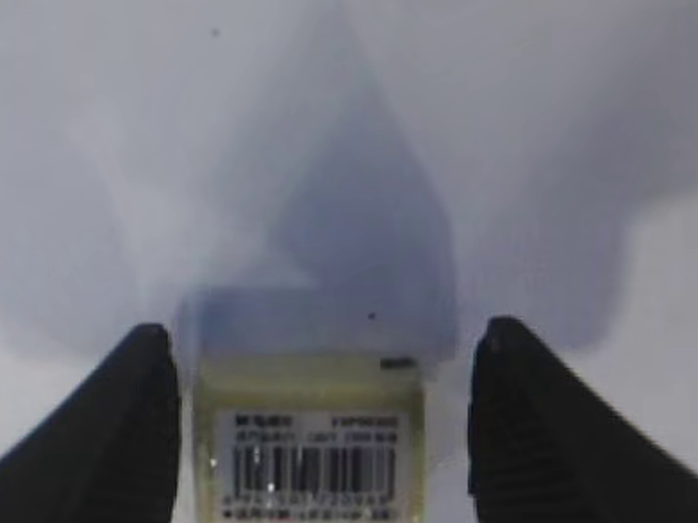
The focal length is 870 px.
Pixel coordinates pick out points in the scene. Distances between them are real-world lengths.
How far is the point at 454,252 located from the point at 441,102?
2.2 centimetres

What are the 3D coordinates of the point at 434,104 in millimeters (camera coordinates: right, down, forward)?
(12, -22, 121)

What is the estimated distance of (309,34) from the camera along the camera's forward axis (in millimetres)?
117

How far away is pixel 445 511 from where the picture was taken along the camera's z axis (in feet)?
0.460

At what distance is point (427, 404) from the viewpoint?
134mm

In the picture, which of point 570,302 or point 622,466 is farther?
point 570,302

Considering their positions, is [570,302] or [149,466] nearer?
[149,466]

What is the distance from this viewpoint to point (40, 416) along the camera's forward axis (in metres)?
0.134

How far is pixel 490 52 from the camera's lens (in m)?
0.118

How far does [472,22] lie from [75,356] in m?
0.075

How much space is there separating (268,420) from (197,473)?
1.3 centimetres

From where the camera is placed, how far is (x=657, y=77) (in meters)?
0.120

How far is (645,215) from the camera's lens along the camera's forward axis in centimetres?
12.6

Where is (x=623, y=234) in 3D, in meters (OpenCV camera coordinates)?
(0.039, -0.004, 0.127)

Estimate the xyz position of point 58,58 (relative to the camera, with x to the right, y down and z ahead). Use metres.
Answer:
(-0.040, -0.028, 0.117)

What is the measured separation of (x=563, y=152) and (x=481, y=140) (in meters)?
0.012

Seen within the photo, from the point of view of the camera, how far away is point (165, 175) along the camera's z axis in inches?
4.84

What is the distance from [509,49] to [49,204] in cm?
6.8

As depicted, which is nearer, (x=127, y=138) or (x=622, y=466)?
(x=622, y=466)

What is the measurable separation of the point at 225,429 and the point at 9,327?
3.6 cm

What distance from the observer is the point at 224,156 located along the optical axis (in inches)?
4.81
